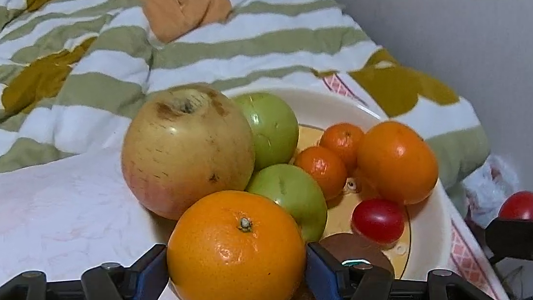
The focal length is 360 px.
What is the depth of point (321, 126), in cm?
29.1
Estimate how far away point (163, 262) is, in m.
0.137
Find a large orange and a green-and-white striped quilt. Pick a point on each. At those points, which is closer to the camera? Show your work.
Large orange: at (236, 250), depth: about 13.0 cm
Green-and-white striped quilt: at (37, 68), depth: about 59.0 cm
Compare the depths: 13.0 < 59.0
Answer: large orange
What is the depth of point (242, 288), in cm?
12.8
